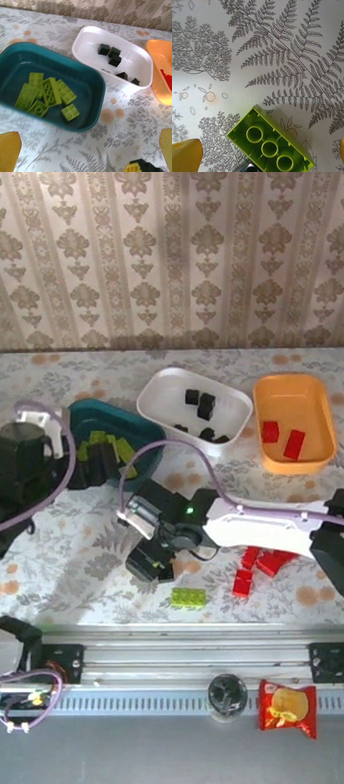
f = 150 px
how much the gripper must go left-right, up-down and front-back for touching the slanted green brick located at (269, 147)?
left: 0.1 centimeters, down: 1.9 centimeters and forward: 1.6 centimeters

